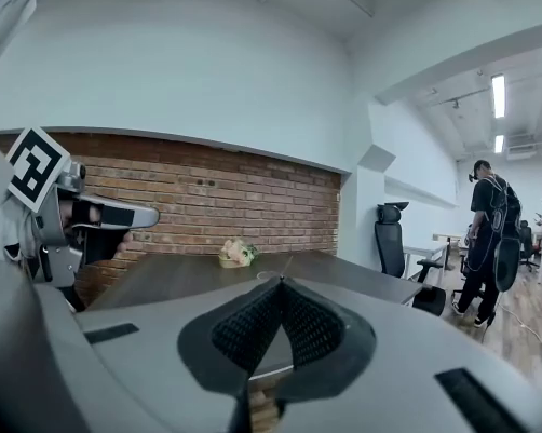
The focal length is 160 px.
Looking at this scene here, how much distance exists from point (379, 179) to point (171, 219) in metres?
1.687

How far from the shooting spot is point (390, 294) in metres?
0.528

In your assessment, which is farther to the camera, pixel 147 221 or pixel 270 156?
pixel 270 156

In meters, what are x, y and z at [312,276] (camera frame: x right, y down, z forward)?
(0.195, 0.293, 0.753)

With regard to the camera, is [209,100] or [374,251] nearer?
[209,100]

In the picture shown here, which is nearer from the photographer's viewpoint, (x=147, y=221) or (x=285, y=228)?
(x=147, y=221)

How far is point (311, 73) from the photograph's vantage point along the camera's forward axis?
1.037 meters

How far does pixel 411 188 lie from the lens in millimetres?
1764

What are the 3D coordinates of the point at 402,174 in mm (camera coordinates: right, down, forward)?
(1582, -480, 1568)

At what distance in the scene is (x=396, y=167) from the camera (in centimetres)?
151.0

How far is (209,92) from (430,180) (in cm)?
336.1

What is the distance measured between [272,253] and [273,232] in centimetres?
14.3

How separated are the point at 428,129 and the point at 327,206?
10.461 feet

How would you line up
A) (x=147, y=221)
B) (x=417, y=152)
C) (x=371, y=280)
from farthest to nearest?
(x=417, y=152), (x=371, y=280), (x=147, y=221)

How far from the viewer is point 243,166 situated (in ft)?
3.400

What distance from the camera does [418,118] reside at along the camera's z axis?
6.289 feet

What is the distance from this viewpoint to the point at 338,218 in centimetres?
137.3

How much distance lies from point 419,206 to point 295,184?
2.548 m

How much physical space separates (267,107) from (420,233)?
3.131m

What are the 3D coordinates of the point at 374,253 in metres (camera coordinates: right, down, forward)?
(0.920, 0.352, 1.303)

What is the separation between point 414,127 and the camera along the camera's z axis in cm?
179.9

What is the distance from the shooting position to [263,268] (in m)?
0.855

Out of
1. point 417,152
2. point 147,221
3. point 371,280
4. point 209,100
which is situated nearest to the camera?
point 147,221
